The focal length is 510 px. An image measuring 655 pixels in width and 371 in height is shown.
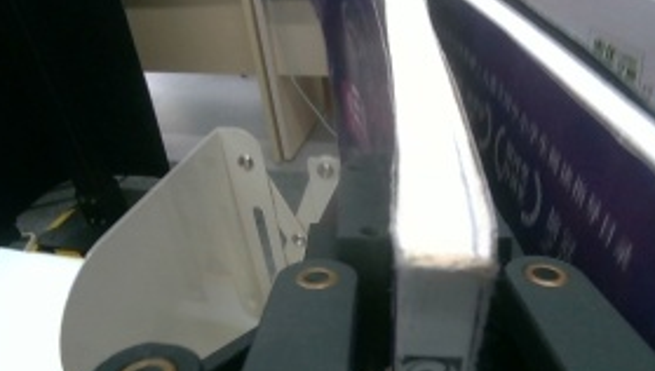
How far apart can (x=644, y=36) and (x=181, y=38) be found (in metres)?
1.642

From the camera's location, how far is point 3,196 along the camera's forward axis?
1401 millimetres

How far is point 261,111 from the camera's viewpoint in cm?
214.9

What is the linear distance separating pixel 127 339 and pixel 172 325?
3.4 centimetres

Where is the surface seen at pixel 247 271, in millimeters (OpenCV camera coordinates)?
(-51, 55, 337)

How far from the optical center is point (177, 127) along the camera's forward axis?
6.852ft

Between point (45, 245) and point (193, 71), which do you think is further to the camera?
point (193, 71)

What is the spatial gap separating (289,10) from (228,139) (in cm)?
127.9

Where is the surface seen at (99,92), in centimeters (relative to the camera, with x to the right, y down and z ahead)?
(-60.2, -24.8, 137.9)

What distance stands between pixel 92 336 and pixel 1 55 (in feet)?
4.458

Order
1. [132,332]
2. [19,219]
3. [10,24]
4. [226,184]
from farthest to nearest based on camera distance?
1. [19,219]
2. [10,24]
3. [226,184]
4. [132,332]

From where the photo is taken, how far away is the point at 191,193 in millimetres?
268

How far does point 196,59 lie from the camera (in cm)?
165.2

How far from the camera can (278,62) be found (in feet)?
5.210

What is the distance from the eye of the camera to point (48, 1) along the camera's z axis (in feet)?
4.048

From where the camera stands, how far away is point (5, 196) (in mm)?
1411

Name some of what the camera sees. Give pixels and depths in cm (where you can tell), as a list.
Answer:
- purple-covered book (435,219)
- cream bookend (177,254): 26.3 cm

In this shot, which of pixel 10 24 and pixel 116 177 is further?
pixel 116 177
